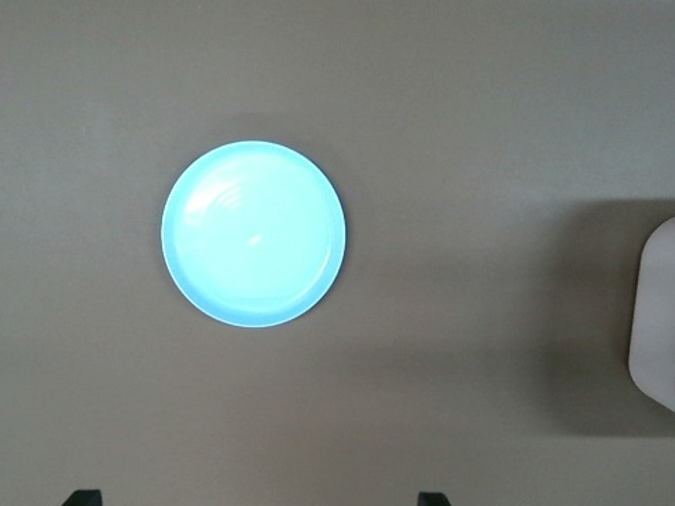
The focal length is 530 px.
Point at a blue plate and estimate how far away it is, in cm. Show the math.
Location: (253, 233)
Edges: (252, 142), (252, 326)
Size in pixels = 326 - 142 = 184 px
Physical size ~ 18.4 cm
Distance = focal length * physical size / size in pixels = 530 * 18.4 / 184 = 53.0 cm
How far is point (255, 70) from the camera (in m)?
0.524
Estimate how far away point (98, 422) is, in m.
0.591
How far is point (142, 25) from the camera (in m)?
0.517
